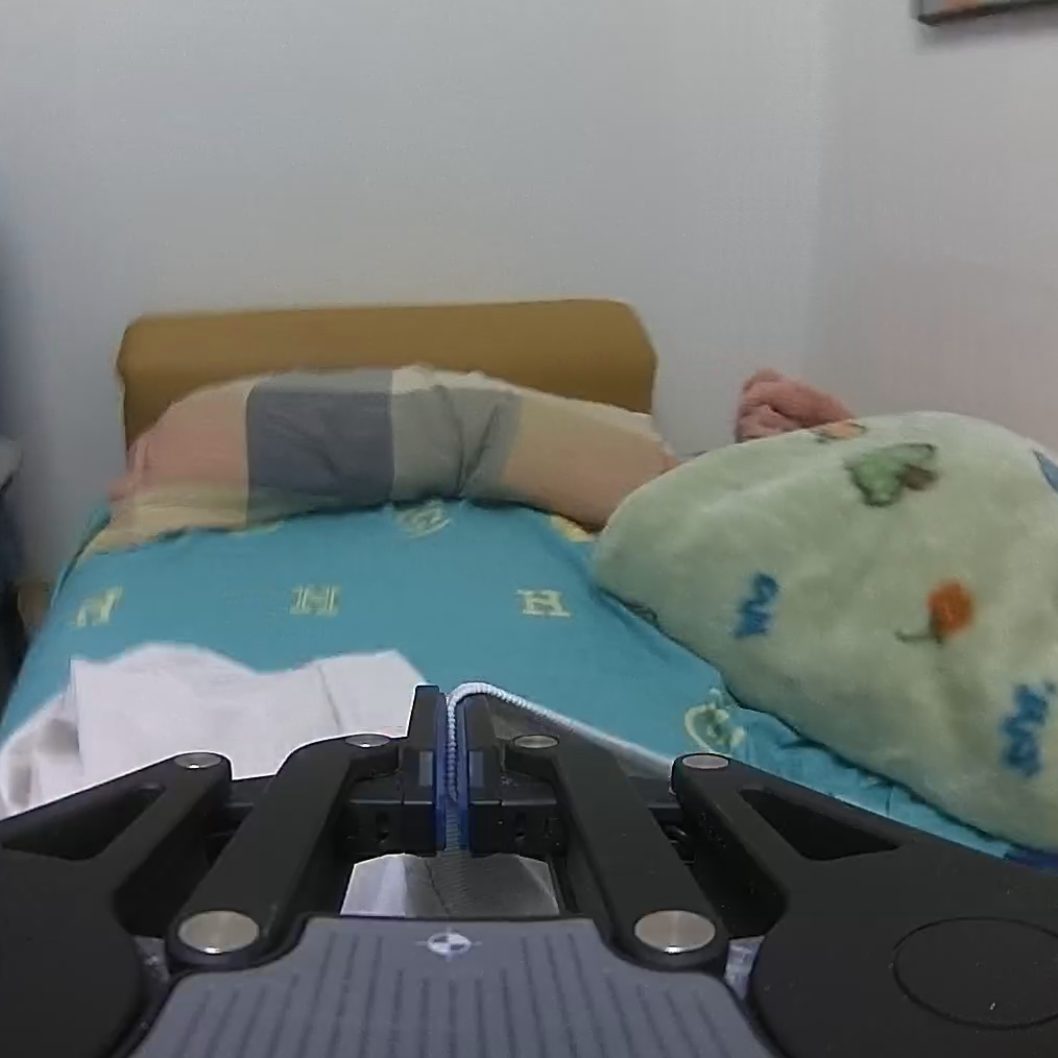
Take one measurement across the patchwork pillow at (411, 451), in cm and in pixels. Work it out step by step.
Actual size ≈ 65.5 cm
Edge pixels: (131, 461), (664, 442)
Size in the image = √((664 − 131)² + (461 − 442)²) = 533 px
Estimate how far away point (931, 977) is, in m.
0.047
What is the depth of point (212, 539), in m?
0.788
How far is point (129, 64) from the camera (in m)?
1.030
